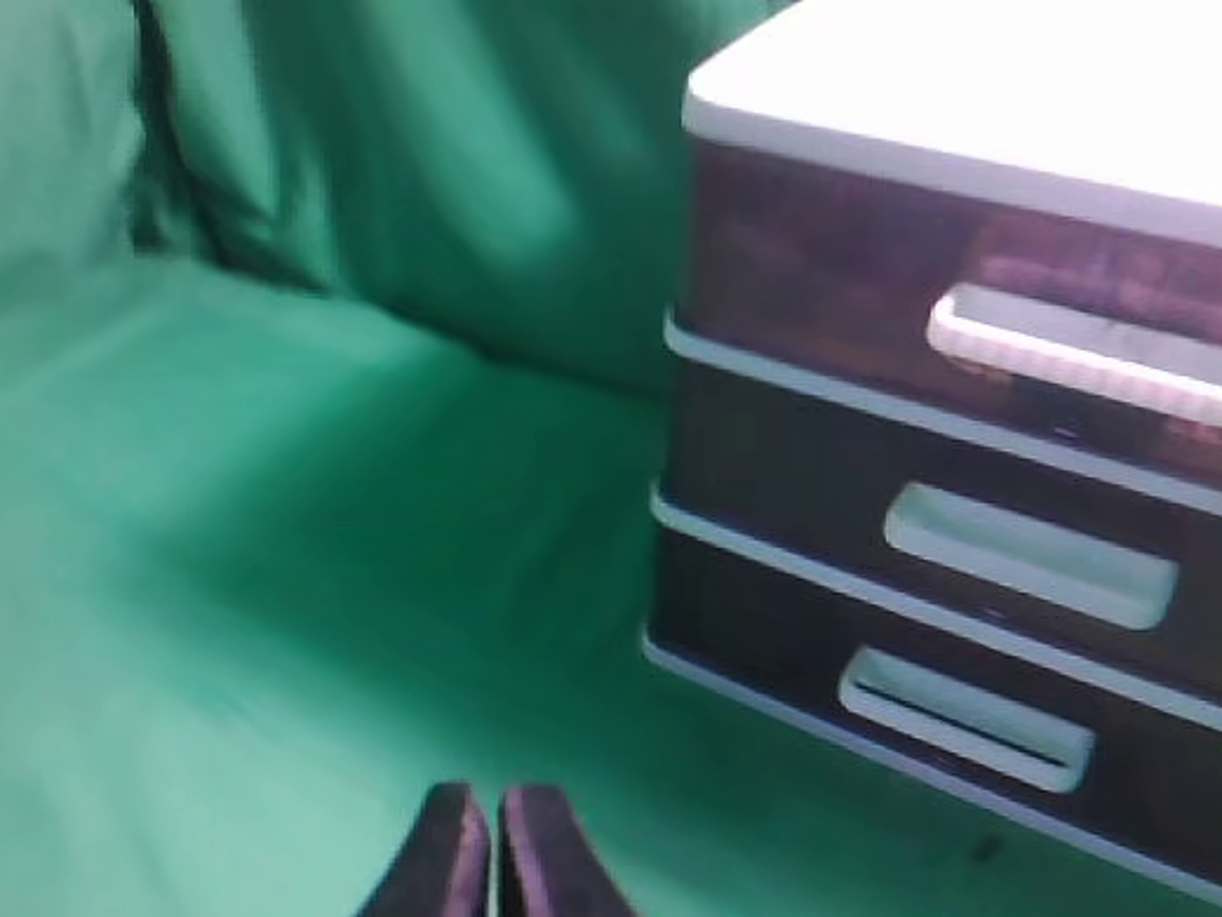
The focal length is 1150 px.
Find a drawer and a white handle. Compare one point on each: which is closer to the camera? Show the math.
Drawer: pixel (1079, 762), depth: about 47.8 cm
White handle: pixel (1183, 377), depth: about 37.2 cm
Depths: 37.2 < 47.8
Closer: white handle
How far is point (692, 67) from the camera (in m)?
0.691
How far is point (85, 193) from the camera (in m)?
0.947
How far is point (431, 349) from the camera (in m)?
0.885
